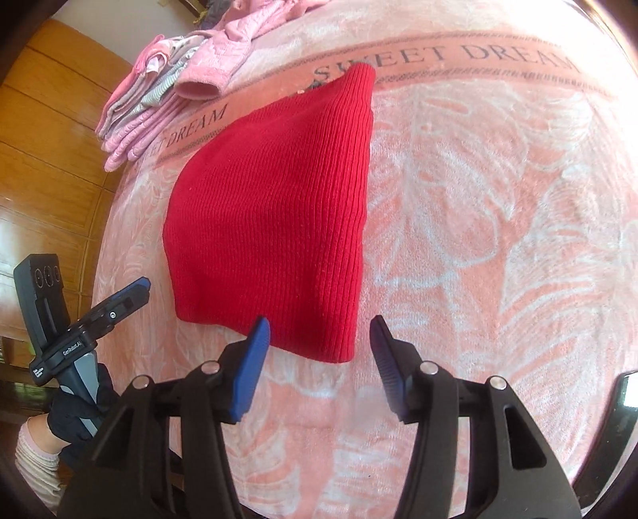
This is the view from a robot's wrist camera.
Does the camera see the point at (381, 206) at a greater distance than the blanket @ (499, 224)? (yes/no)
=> Yes
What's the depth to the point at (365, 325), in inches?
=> 7.3 in
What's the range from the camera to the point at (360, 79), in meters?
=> 0.190 m
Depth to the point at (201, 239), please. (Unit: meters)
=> 0.226 m
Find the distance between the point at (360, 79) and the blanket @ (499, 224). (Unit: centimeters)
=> 18.5 cm
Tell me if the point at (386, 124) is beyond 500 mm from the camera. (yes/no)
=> No
